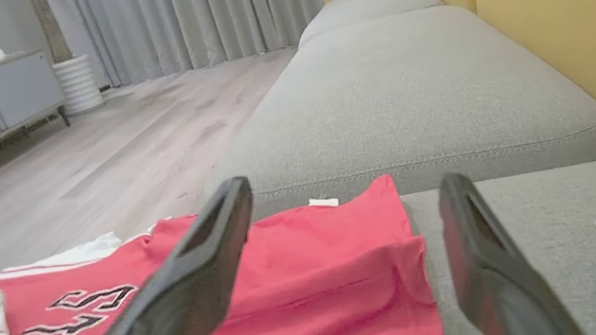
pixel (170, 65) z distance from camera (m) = 3.9
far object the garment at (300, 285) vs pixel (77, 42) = pixel (77, 42)
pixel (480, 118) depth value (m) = 0.6
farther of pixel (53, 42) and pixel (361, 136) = pixel (53, 42)
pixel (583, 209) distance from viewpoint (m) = 0.3
